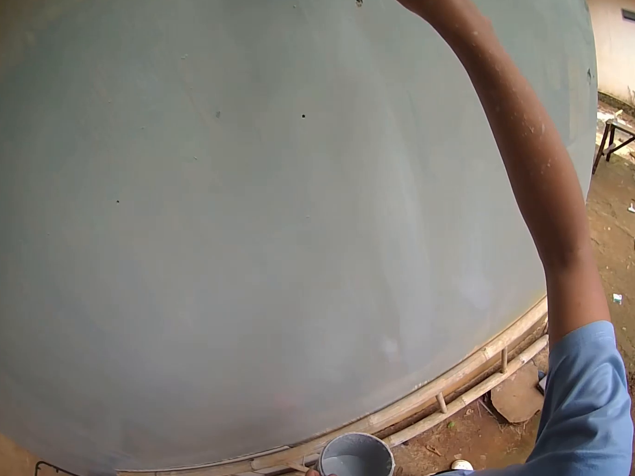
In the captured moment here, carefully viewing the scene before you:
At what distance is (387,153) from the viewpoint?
0.46 meters

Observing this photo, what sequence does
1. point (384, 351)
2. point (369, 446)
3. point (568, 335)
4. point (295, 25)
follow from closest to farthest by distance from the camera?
point (568, 335) < point (295, 25) < point (369, 446) < point (384, 351)

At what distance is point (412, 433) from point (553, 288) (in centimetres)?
144.4

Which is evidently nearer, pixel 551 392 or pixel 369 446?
pixel 551 392

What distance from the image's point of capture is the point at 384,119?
42.2cm

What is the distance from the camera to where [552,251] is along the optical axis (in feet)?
0.69

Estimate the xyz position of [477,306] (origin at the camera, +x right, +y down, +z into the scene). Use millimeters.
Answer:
(559, 245, 866)

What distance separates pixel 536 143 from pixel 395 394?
115.6cm

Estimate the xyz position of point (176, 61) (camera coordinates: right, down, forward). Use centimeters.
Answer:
(-18.7, -23.1, 28.7)

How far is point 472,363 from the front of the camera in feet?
3.41

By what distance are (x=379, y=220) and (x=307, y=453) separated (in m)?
1.09

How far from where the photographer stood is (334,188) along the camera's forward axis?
0.46 m

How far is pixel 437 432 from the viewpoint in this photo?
1.22 meters

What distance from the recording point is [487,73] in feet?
0.57

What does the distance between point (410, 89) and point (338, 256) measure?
1.083ft

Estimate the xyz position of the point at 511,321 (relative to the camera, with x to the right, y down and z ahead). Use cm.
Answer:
(93.7, 41.1, 109.9)

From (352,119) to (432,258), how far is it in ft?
1.30

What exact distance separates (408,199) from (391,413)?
96.6 centimetres

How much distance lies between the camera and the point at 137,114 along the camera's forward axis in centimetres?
30.9

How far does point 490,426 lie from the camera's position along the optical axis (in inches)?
43.14

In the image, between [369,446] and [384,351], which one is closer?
[369,446]

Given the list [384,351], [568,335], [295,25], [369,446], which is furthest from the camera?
[384,351]
